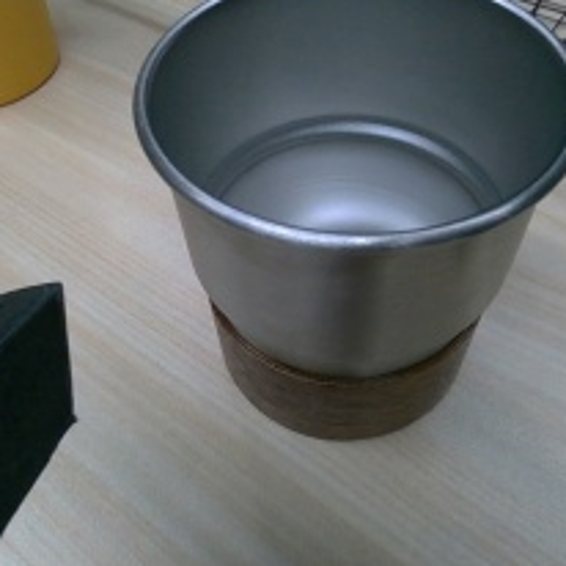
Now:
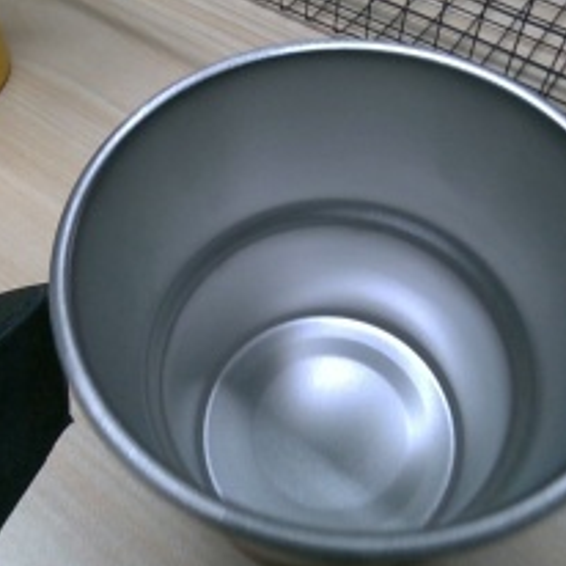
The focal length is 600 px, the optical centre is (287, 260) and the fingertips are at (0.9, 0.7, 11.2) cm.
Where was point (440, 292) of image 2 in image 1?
[432, 183]
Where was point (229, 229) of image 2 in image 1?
[257, 129]
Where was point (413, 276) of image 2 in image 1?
[409, 172]
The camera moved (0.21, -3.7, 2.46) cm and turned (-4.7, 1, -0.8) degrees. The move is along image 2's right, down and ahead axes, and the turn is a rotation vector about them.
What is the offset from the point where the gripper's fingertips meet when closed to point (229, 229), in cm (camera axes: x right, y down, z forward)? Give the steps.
In image 1: (257, 129)
Lens distortion: small
With the camera's turn undone = (257, 129) rotated by (4.7, -1, 0.8) degrees = (248, 76)
Shift in y = 76 − 229 = -153 px
Pixels from centre = 76 − 260 = -184 px
Depth = (focal length × move down − pixels from centre × move ahead) / shift = (600 × (-3.7) − (-184) × 2.46) / (-153) = (-2220 − (-452.64)) / (-153) = -1767.36 / (-153) = 11.6 cm
Right of the camera = (x − centre x) × depth / focal length = (229 − 287) × 11.6 / 600 = -1.1 cm
Down from the camera = (y − centre y) × depth / focal length = (229 − 260) × 11.6 / 600 = -0.6 cm
From the fingertips = (right, down, depth) − fingertips = (-1.1, -0.6, 11.6) − (0.9, 0.7, 11.2) = (-2.0, -1.3, 0.4) cm
Between the fingers? maybe
